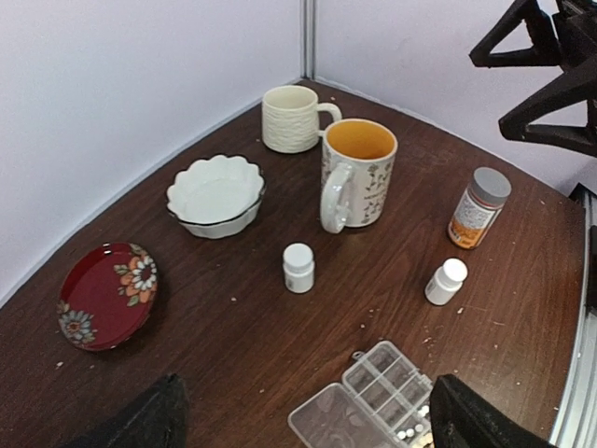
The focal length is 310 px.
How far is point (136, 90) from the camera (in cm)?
42.5
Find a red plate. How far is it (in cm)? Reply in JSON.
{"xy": [108, 291], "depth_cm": 34.9}
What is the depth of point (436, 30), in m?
0.504
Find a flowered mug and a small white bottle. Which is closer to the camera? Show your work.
Flowered mug: at (359, 148), depth ≈ 39.9 cm
Small white bottle: at (451, 274), depth ≈ 30.9 cm
Compare the depths: 30.9 < 39.9
Closer: small white bottle
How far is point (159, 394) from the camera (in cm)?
7.6
